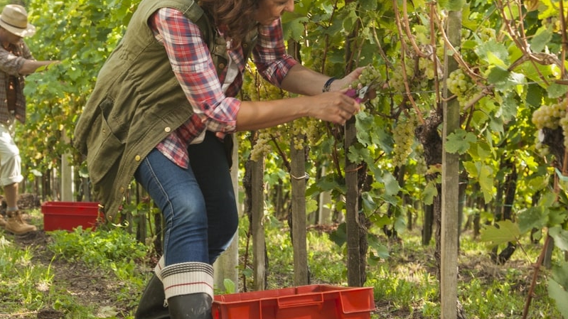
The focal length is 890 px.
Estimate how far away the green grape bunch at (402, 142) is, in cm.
335.2
